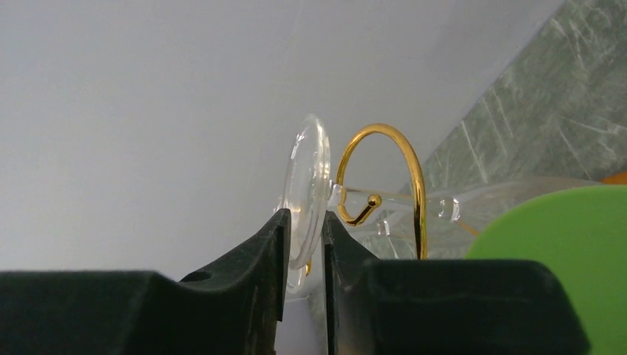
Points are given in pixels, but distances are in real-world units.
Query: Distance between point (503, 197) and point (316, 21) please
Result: 0.331 meters
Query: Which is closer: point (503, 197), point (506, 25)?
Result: point (506, 25)
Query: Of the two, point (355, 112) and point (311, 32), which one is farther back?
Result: point (355, 112)
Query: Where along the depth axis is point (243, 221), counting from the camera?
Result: 0.547 meters
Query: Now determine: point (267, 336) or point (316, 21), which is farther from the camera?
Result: point (316, 21)
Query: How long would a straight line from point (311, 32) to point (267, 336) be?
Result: 0.279 meters
